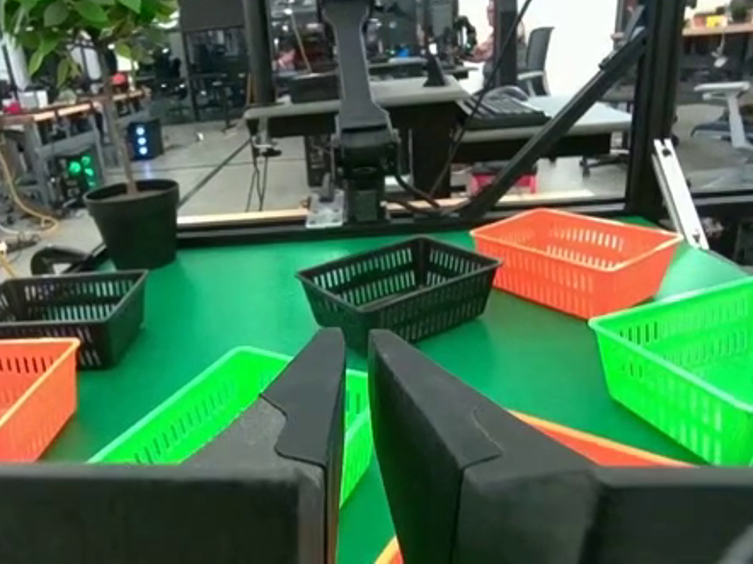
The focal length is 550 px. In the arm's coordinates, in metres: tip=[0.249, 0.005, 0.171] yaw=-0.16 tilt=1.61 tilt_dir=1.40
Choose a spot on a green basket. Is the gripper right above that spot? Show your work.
Green basket: pixel (719, 356)
Going straight down, the gripper lands: below the picture
Gap right in the picture ~ 0.278 m
Gap up in the picture ~ 0.260 m
Picture right, in the arm's axes = (cos(yaw), sin(yaw)) = (cos(-0.16), sin(-0.16)) = (0.987, -0.159)
Picture up, in the arm's axes = (-sin(yaw), cos(yaw)) = (0.159, 0.987)
Move = gap right * picture right + gap up * picture up = 0.278 * (0.987, -0.159) + 0.260 * (0.159, 0.987) = (0.316, 0.212) m
Target = tip + move = (0.249, 0.005) + (0.316, 0.212) = (0.565, 0.217) m
Length of the move = sqrt(0.316**2 + 0.212**2) = 0.381 m
Lined up (within 0.02 m)? 0.381 >= 0.02, so no
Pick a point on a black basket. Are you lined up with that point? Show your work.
Black basket: pixel (402, 302)
Going straight down, the gripper lands: below the picture
Gap right in the picture ~ 0.058 m
Gap up in the picture ~ 0.313 m
Picture right, in the arm's axes = (cos(yaw), sin(yaw)) = (cos(-0.16), sin(-0.16)) = (0.987, -0.159)
Picture up, in the arm's axes = (-sin(yaw), cos(yaw)) = (0.159, 0.987)
Move = gap right * picture right + gap up * picture up = 0.058 * (0.987, -0.159) + 0.313 * (0.159, 0.987) = (0.107, 0.300) m
Target = tip + move = (0.249, 0.005) + (0.107, 0.300) = (0.356, 0.305) m
Length of the move = sqrt(0.107**2 + 0.300**2) = 0.319 m
Lined up (within 0.02 m)? 0.319 >= 0.02, so no
